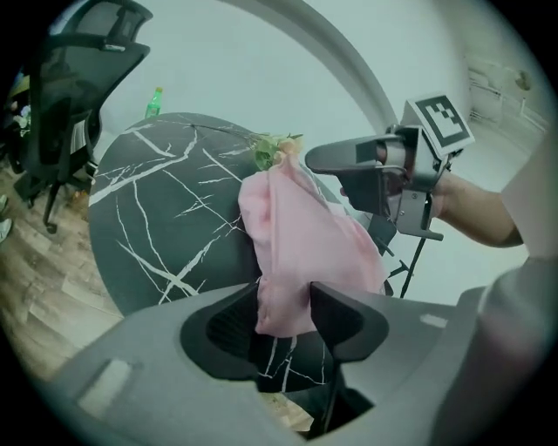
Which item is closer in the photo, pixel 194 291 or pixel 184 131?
pixel 194 291

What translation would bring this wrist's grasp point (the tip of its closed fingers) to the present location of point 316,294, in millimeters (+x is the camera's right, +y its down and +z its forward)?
(17, 1, -25)

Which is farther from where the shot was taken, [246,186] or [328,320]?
[246,186]

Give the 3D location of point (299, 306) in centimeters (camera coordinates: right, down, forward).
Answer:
(1.5, 7.1, 9.5)

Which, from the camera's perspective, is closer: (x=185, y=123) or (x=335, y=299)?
(x=335, y=299)

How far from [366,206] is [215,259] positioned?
189 mm

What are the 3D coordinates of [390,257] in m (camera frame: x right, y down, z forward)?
(1.387, 0.493, 1.368)

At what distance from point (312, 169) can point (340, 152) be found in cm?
3.8

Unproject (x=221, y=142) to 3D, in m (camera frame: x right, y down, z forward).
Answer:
(-0.141, -0.179, 0.267)

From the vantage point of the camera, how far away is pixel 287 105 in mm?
682

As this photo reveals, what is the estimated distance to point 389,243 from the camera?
4.516ft

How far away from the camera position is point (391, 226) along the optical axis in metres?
1.353

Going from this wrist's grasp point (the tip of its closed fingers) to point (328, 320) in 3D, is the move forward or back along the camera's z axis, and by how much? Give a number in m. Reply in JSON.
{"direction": "back", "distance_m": 0.043}

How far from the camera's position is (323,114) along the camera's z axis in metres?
0.753

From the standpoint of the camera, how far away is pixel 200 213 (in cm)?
12.6

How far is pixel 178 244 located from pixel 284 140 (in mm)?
235

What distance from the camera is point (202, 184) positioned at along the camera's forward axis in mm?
153

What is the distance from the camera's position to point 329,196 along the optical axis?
0.572m

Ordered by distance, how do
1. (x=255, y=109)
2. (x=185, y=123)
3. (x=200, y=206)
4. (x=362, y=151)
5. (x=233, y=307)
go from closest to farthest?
(x=233, y=307) → (x=362, y=151) → (x=200, y=206) → (x=185, y=123) → (x=255, y=109)

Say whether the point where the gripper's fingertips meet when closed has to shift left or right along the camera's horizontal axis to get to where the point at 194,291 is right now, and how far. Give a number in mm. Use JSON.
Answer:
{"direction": "left", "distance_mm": 72}

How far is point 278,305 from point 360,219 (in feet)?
6.067

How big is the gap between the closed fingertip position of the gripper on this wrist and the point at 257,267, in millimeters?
37

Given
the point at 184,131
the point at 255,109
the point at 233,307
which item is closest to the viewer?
the point at 233,307

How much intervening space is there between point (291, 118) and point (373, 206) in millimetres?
885

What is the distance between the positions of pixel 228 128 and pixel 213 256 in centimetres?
45.4

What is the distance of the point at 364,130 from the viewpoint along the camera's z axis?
864 millimetres

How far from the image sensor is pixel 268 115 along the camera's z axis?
27.91 inches
